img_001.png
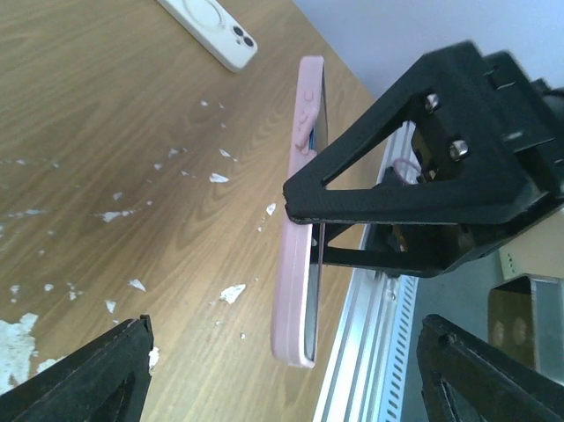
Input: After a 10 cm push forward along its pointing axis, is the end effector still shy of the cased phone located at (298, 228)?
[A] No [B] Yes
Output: A
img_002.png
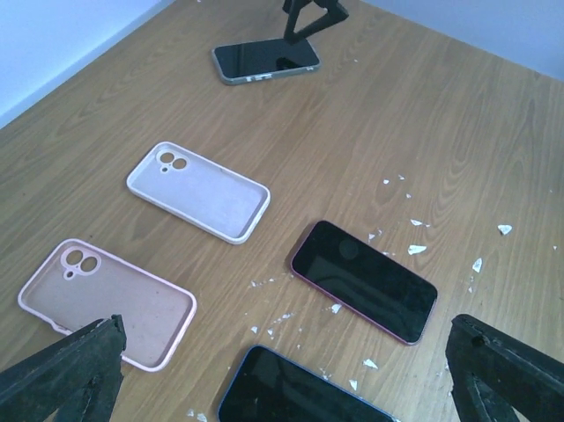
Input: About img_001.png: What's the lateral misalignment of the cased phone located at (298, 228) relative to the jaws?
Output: Right 0.6 cm
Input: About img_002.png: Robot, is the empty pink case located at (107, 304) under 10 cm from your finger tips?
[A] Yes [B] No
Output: B
